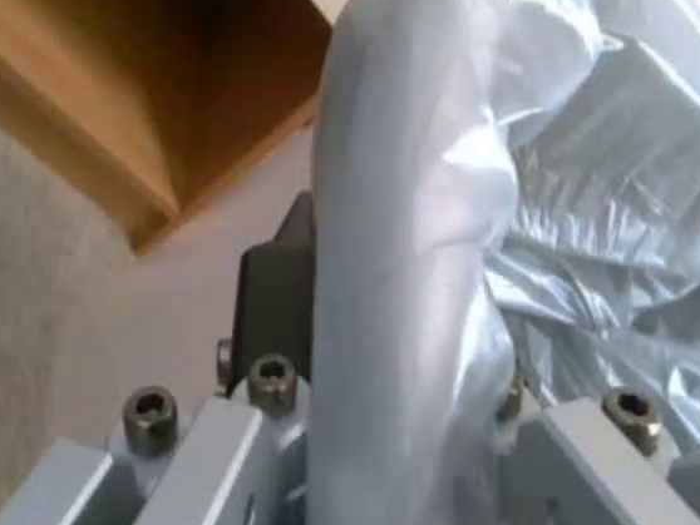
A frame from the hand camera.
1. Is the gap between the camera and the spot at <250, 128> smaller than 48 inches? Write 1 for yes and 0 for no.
1
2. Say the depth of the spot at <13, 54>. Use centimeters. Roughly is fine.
Somewhere near 44 centimeters.
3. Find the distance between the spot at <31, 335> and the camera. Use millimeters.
465 millimeters, roughly.
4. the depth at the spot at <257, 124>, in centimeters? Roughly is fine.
The spot at <257, 124> sits about 51 centimeters away.
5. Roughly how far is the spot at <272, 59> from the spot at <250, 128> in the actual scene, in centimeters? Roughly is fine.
About 6 centimeters.
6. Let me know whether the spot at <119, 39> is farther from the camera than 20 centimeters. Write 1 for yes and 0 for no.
1
